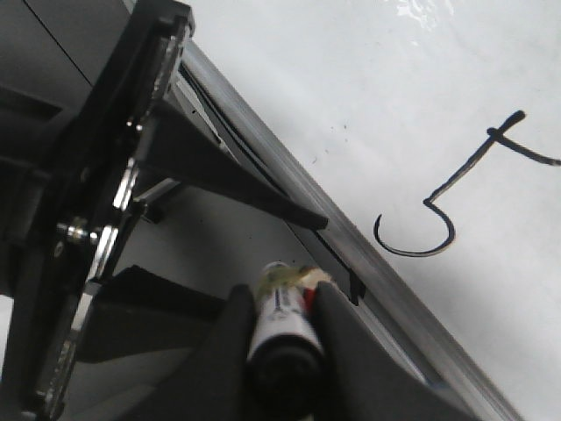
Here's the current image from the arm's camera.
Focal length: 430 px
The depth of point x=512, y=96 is 0.188 meters.
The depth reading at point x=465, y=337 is 0.220 meters.
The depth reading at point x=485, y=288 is 0.209 meters.
